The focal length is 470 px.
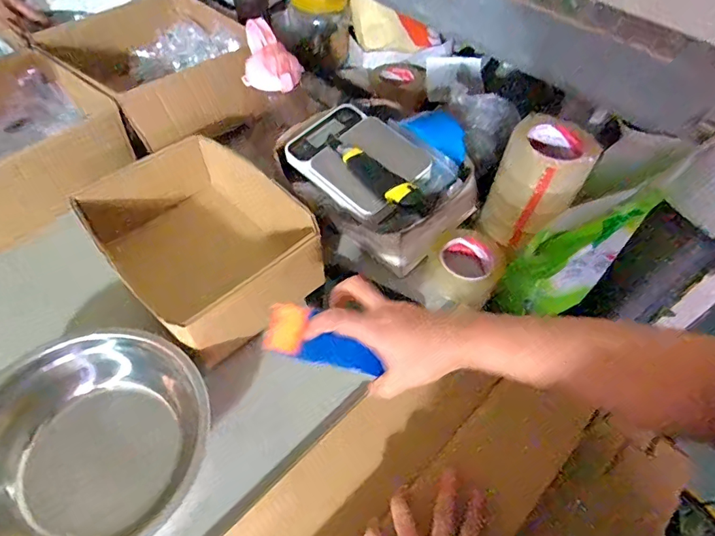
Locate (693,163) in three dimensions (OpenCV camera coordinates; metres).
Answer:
(0.386, -0.121, 0.539)

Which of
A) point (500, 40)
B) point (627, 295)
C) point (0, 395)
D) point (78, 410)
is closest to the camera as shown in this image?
point (0, 395)

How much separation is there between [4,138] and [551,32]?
2.873 feet

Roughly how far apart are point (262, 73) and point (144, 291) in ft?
1.31

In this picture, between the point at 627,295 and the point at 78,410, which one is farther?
the point at 627,295

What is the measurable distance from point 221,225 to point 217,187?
0.06m

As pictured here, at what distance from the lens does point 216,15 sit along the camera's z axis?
98.8 cm

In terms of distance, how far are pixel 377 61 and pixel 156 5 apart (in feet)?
1.59

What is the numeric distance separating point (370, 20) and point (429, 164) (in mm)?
522

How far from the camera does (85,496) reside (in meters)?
0.53

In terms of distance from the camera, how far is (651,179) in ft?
1.90

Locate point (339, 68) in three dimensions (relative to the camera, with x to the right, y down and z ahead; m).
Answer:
(-0.038, -0.426, 1.003)

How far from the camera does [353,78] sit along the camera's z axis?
3.257ft

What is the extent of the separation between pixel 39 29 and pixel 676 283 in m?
1.24

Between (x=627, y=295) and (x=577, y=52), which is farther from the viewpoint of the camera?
(x=627, y=295)

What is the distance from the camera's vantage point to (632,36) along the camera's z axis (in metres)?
0.53

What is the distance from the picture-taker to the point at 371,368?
1.415 feet

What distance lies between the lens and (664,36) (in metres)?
0.50

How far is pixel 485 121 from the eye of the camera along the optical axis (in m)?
0.86

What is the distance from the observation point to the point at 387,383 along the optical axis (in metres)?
0.43

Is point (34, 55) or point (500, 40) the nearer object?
point (500, 40)

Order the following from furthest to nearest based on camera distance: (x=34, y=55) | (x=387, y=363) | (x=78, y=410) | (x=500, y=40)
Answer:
(x=34, y=55) > (x=500, y=40) > (x=78, y=410) > (x=387, y=363)

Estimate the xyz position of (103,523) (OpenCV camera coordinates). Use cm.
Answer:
(-28.3, 28.5, 52.3)
